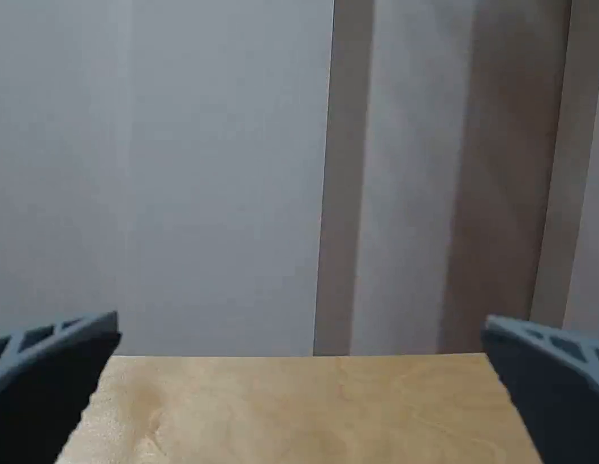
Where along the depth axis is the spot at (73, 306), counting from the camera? It's 1.69 m away.
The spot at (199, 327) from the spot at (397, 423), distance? Just about 1.19 m.
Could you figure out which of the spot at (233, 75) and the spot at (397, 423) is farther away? The spot at (233, 75), I'd say.
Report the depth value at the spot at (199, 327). Close to 1.57 m.
